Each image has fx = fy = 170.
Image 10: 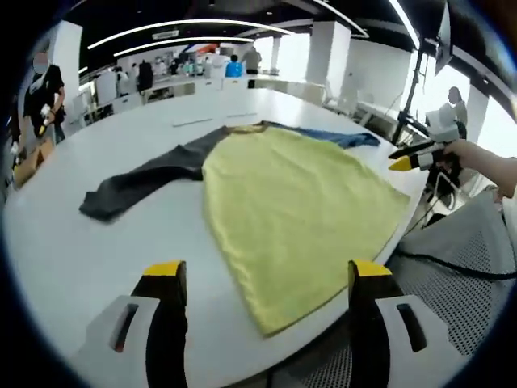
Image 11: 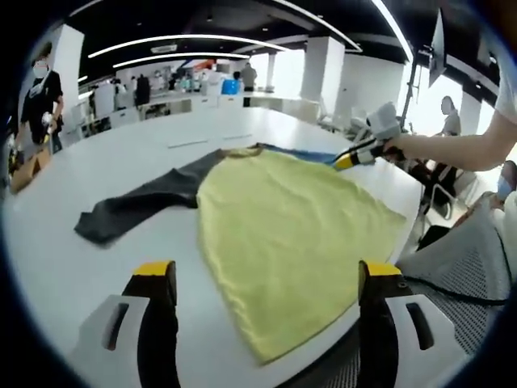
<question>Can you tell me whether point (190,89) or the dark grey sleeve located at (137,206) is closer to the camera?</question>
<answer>The dark grey sleeve located at (137,206)</answer>
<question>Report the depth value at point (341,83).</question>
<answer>3.992 m</answer>
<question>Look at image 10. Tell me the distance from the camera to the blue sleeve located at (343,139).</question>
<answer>0.454 m</answer>
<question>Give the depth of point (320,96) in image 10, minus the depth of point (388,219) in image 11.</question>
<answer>2.708 m</answer>
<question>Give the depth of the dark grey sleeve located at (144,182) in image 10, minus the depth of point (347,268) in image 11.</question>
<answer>0.051 m</answer>
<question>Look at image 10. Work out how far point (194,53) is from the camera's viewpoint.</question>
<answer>3.797 m</answer>
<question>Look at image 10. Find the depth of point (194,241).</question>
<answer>0.181 m</answer>
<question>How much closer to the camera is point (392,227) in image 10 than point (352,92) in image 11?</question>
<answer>3.634 m</answer>
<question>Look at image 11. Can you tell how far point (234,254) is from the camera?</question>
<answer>0.198 m</answer>
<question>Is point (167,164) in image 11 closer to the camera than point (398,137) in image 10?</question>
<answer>Yep</answer>
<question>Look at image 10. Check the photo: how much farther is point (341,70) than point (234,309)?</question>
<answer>3.193 m</answer>
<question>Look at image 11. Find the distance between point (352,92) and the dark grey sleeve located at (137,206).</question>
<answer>5.346 m</answer>
